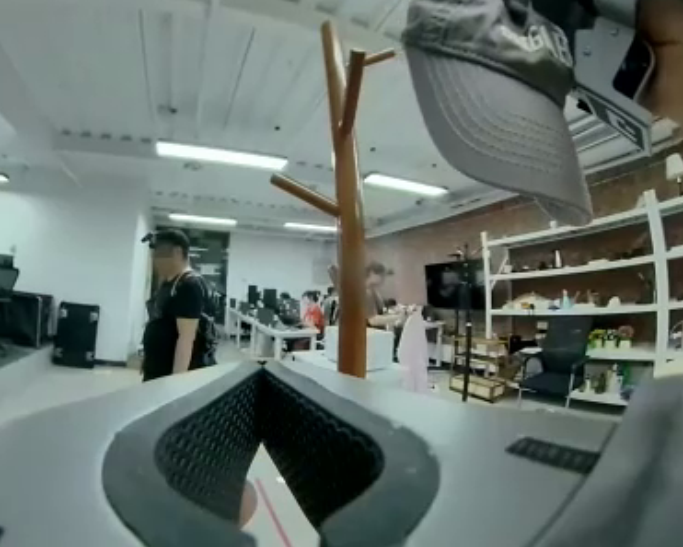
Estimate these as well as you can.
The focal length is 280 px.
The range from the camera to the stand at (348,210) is 0.32 meters.
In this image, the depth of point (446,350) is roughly 4.19 meters.
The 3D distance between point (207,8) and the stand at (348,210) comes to 1.47 meters.
